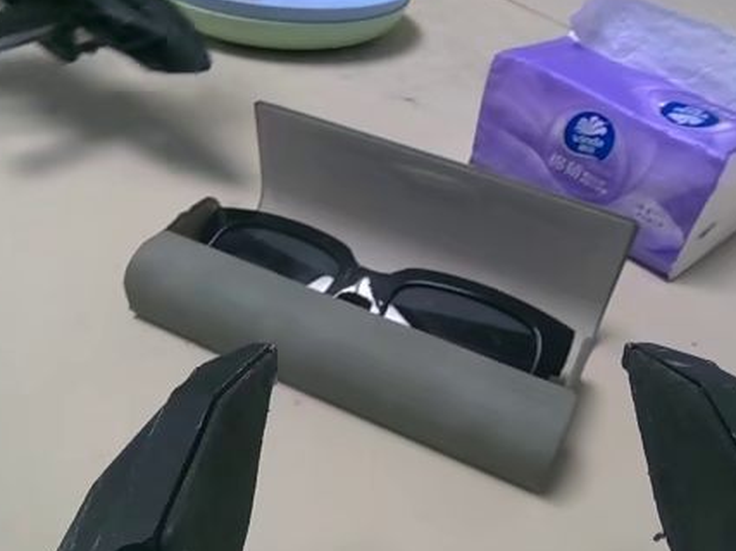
The pale green plate seen at 288,33 is at a depth of 44.4cm.
The point at 514,164 is at a depth of 33.3cm.
The point at 233,372 is at a depth of 10.9cm.
The point at 188,422 is at a depth of 9.6cm.
The point at 438,534 is at a depth of 18.2cm.
